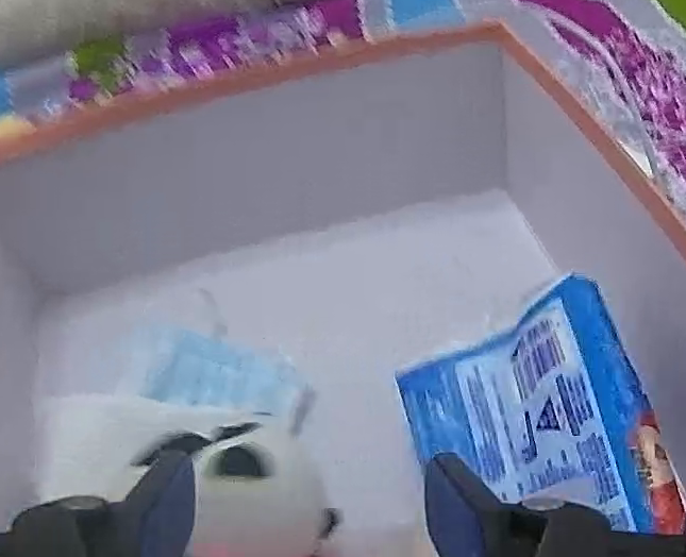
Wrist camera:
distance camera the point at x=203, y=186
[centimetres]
44.3 cm

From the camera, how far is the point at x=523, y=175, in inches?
17.7 in

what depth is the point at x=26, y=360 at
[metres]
0.409 m

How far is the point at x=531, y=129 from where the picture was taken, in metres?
0.416 m

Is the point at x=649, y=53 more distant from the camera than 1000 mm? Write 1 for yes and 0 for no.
0

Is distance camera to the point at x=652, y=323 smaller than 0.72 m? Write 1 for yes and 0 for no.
1

